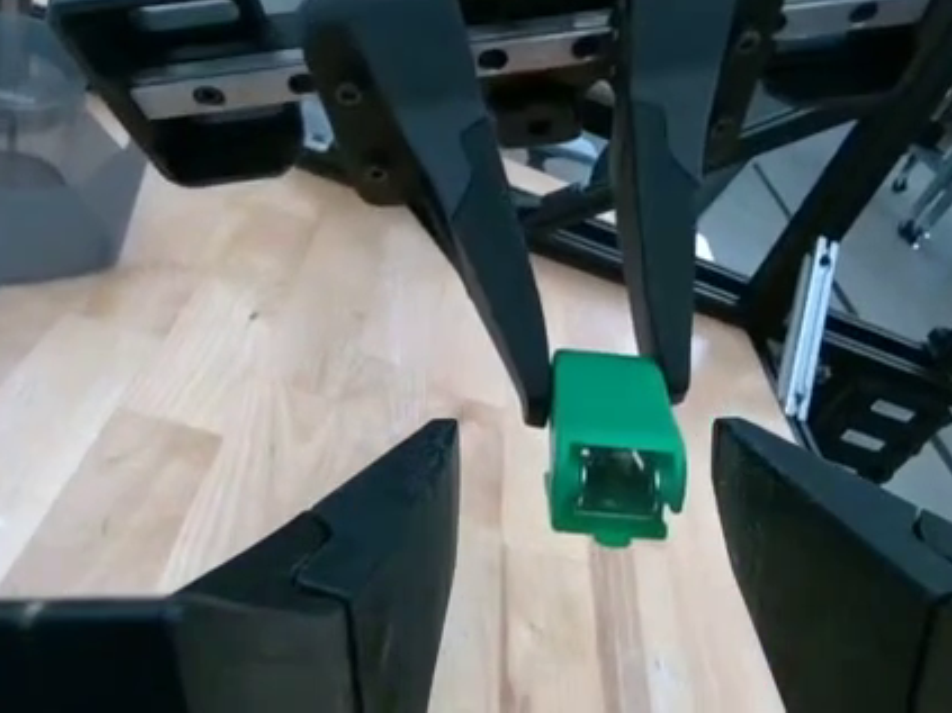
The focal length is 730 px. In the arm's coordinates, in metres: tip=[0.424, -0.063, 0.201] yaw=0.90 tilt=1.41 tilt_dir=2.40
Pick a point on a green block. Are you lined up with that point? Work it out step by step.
Green block: at (617, 450)
Going straight down, the gripper lands at: (584, 442)
Offset right in the image ≈ -0.001 m
Offset up in the image ≈ -0.011 m
Image right, in the arm's axes = (cos(yaw), sin(yaw)) = (cos(0.90), sin(0.90)) = (0.622, 0.783)
Image up, in the arm's axes = (-sin(yaw), cos(yaw)) = (-0.783, 0.622)
Move = offset right * image right + offset up * image up = -0.001 * (0.622, 0.783) + (-0.011) * (-0.783, 0.622) = (0.008, -0.008) m
New position = tip + move = (0.424, -0.063) + (0.008, -0.008) = (0.432, -0.071) m
Length of the move = sqrt(0.008^2 + (-0.008)^2) = 0.011 m
Lined up (within 0.02 m)? 0.011 < 0.02, so yes
